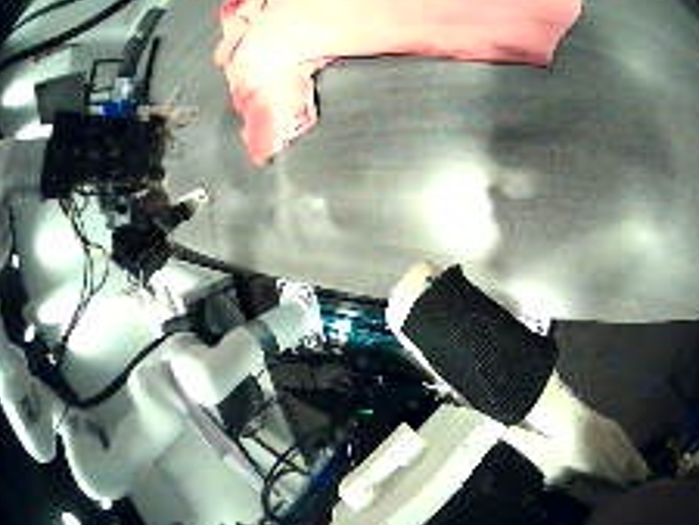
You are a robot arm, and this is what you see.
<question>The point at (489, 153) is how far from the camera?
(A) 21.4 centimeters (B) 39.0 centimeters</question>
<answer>(A) 21.4 centimeters</answer>
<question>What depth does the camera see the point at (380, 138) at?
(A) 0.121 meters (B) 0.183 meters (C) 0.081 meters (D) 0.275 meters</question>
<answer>(D) 0.275 meters</answer>
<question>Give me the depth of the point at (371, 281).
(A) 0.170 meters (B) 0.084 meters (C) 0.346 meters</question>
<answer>(C) 0.346 meters</answer>
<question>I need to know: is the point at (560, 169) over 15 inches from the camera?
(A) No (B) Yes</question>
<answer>(A) No</answer>
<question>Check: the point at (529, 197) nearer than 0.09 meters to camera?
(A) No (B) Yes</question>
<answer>(A) No</answer>
